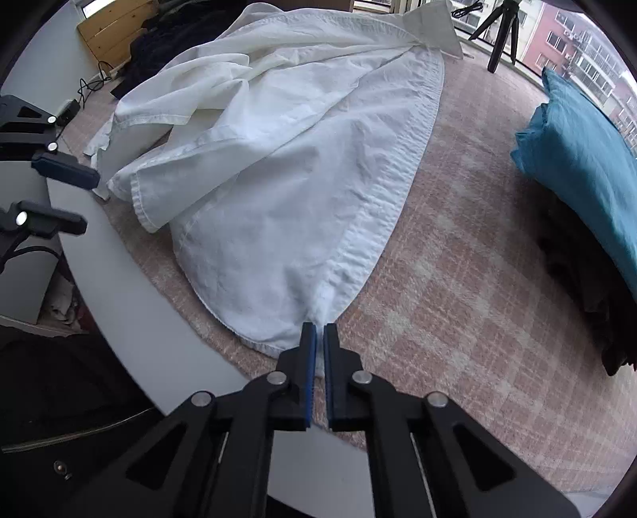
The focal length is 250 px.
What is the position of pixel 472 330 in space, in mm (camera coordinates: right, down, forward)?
(92, 39, 121)

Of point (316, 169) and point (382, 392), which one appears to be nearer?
point (382, 392)

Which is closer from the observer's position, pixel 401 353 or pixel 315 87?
pixel 401 353

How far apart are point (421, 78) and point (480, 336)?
0.895 ft

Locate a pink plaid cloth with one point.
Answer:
[458, 287]

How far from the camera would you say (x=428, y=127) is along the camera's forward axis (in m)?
0.181

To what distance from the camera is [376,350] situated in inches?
4.90

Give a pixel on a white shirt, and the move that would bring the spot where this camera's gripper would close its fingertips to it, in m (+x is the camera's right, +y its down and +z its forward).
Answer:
(303, 152), offset (-0.011, -0.111, 0.020)

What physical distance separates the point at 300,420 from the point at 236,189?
132 millimetres

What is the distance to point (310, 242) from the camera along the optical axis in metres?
0.143

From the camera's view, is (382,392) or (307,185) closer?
(382,392)

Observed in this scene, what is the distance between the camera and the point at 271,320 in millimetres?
129

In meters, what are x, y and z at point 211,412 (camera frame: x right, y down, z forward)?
(-0.033, 0.046, 0.061)

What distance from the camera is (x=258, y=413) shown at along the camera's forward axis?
0.061m

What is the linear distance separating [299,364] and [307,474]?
0.076 meters

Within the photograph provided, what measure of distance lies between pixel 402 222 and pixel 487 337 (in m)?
0.093

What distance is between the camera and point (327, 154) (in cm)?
15.5

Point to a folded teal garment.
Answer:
[589,159]

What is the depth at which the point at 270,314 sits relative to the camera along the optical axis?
13.0cm

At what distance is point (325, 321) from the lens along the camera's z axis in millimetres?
125

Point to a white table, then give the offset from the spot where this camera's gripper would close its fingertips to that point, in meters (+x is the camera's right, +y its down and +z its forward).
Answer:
(131, 303), offset (-0.127, -0.011, 0.000)
